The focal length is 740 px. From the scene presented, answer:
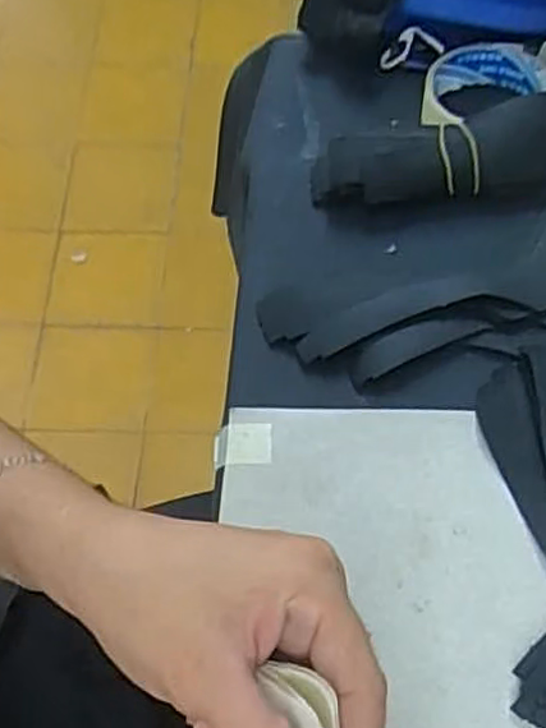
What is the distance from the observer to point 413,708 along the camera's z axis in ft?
1.057

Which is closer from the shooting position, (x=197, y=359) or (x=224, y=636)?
(x=224, y=636)

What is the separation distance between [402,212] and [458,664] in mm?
263

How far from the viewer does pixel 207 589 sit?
0.681ft

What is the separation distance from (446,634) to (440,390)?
13.2cm

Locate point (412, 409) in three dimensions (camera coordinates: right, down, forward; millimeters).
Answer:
(76, 26, 399)

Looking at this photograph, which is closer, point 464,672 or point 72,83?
point 464,672

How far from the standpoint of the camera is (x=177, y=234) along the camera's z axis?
4.806ft

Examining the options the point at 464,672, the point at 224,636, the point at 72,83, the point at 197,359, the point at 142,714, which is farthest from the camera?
the point at 72,83

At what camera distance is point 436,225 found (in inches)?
18.09

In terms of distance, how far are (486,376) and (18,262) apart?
1.206 m

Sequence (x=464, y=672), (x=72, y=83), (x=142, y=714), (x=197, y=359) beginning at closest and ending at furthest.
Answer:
(x=464, y=672) < (x=142, y=714) < (x=197, y=359) < (x=72, y=83)

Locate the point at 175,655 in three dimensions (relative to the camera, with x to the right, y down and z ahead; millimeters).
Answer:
(-27, 82, 199)

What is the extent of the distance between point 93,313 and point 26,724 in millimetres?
1042

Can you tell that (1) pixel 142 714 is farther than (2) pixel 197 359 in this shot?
No

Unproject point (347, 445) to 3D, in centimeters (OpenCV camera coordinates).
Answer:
(4.0, 4.5, 39.4)

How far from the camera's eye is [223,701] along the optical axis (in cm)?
19.1

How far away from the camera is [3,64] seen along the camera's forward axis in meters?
1.717

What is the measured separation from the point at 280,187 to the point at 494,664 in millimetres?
310

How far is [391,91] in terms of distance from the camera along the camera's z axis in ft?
1.791

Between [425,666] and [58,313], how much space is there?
46.14 inches

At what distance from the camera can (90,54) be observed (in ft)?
5.461

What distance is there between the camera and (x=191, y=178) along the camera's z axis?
152.2cm
